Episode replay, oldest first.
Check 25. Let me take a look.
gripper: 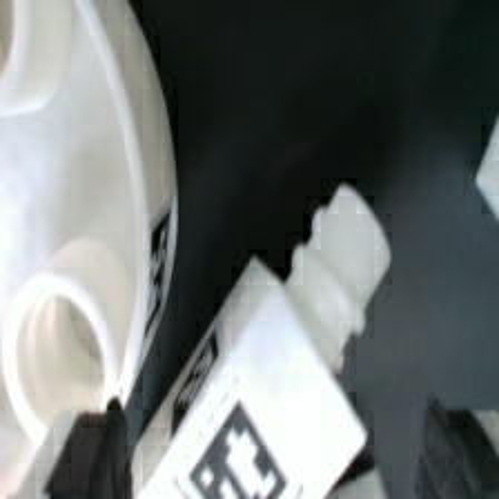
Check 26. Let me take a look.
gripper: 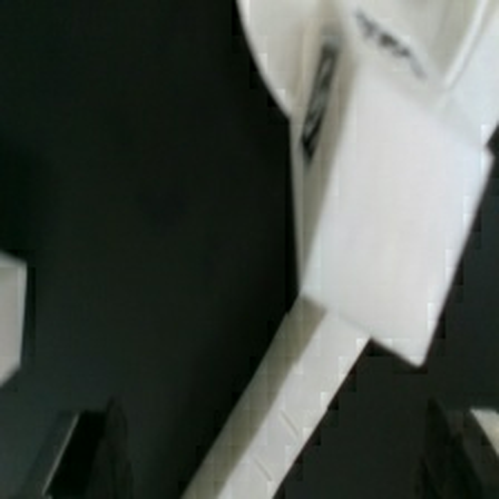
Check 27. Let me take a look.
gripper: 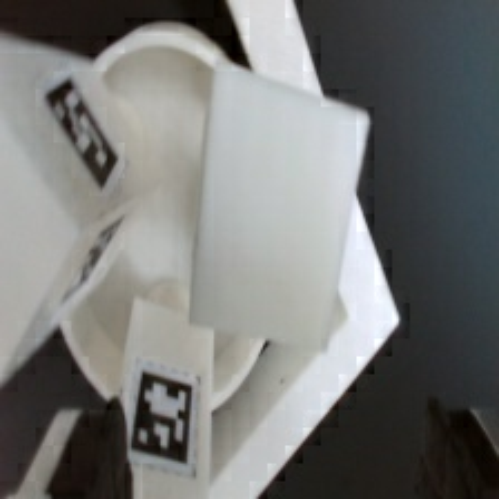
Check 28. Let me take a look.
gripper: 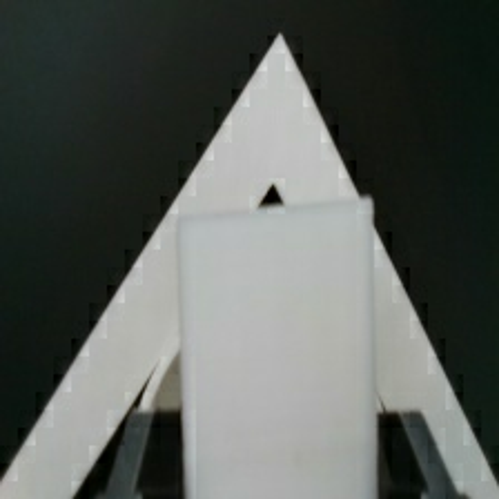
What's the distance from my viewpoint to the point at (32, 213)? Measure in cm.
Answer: 15.5 cm
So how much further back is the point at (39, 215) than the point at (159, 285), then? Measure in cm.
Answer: 2.9 cm
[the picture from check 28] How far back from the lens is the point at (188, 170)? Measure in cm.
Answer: 15.2 cm
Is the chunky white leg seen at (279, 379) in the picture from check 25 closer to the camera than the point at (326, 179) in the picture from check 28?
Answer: yep
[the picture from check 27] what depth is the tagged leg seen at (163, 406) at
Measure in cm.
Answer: 13.7 cm
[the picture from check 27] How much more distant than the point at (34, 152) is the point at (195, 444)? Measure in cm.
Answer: 5.2 cm
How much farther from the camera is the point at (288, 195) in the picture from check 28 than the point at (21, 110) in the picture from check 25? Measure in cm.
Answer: 2.4 cm
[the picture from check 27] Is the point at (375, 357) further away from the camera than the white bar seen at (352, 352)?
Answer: yep
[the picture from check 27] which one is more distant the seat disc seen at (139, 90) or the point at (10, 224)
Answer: the seat disc seen at (139, 90)
